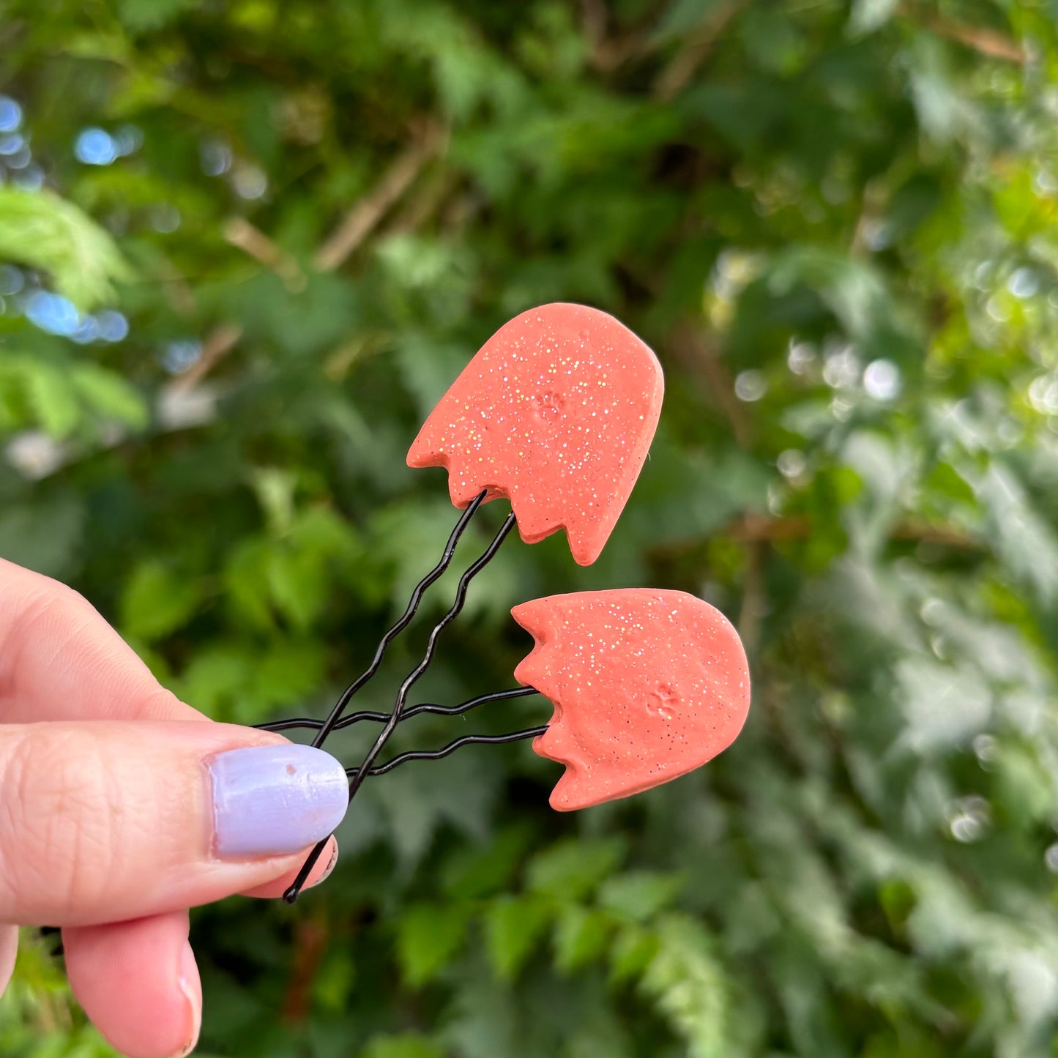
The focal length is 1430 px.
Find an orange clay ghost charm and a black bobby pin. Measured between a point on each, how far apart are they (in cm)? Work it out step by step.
Orange clay ghost charm: pixel (549, 425), depth ≈ 14.4 cm
Black bobby pin: pixel (408, 684), depth ≈ 14.5 cm
Offset across the image ≈ 3.0 cm
Depth offset = 14.5 − 14.4 = 0.1 cm
Total distance = √(offset across the image² + depth offset²) = √(3.0² + 0.1²) = 3.0 cm
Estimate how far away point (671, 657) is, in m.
0.141
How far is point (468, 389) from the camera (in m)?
0.147
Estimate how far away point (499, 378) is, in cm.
14.7
